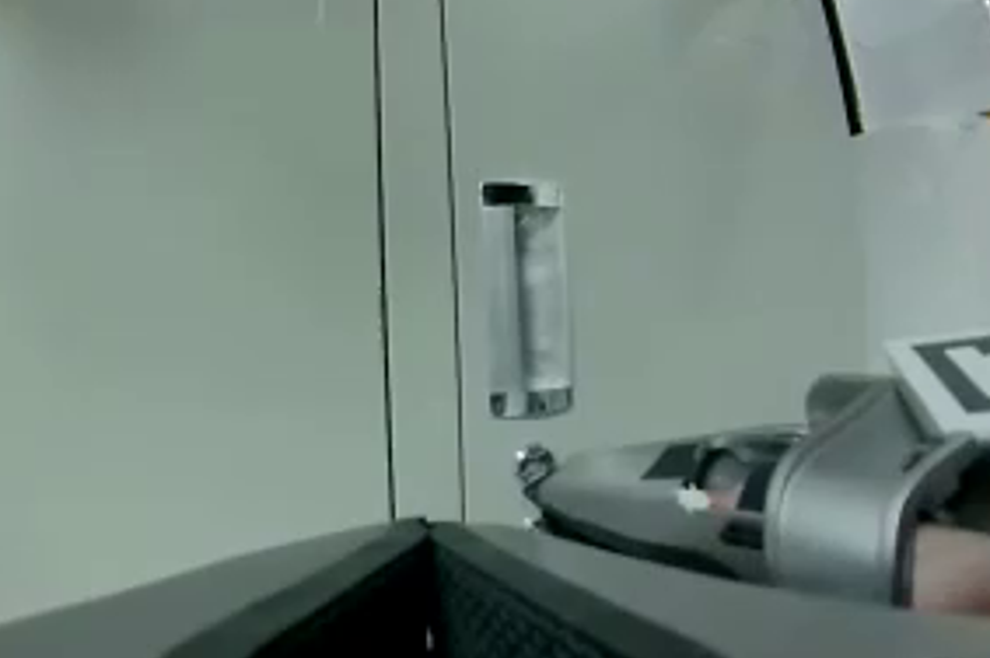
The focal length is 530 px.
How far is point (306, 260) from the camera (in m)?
0.21
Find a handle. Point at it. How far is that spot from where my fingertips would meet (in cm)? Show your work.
Where the fingertips would meet: pixel (458, 505), depth ≈ 11.0 cm
Handle: pixel (522, 218), depth ≈ 23.7 cm
Forward = object depth - fingertip depth = 23.7 - 11.0 = 12.7 cm
Right of the fingertips ≈ 3.8 cm
Down from the fingertips ≈ -7.3 cm
Total distance = √(forward² + right² + down²) = √(12.7² + 3.8² + (-7.3)²) = 15.1 cm
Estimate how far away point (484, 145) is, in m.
0.23
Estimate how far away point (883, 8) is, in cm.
38.6
